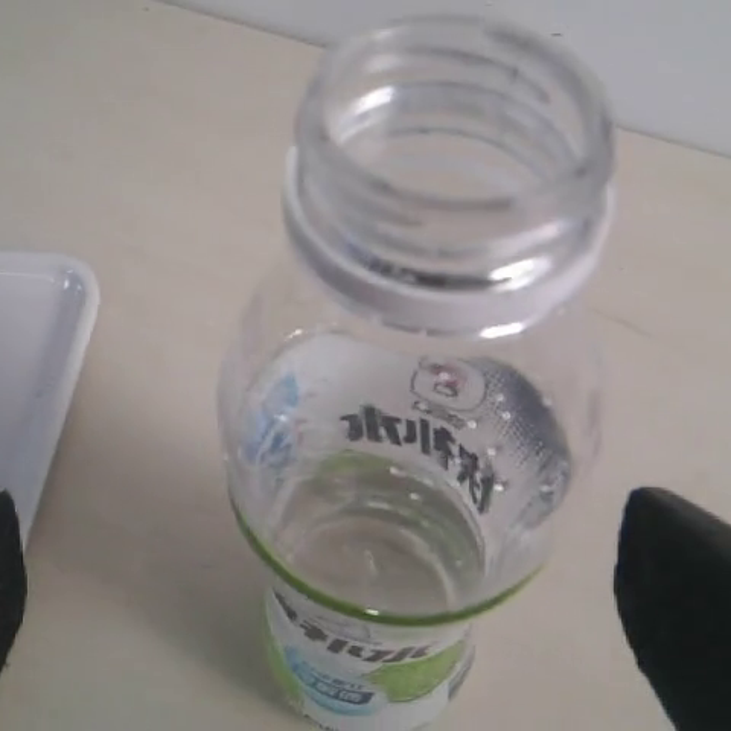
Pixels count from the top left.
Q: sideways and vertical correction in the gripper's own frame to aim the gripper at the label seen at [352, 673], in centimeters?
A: 0.9 cm to the right; 7.5 cm down
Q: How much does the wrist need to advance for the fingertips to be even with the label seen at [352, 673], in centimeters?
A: Roughly 5.0 cm
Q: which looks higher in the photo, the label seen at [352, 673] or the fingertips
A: The fingertips
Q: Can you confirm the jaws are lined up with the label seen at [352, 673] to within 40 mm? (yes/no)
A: No
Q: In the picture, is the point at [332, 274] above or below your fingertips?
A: Above
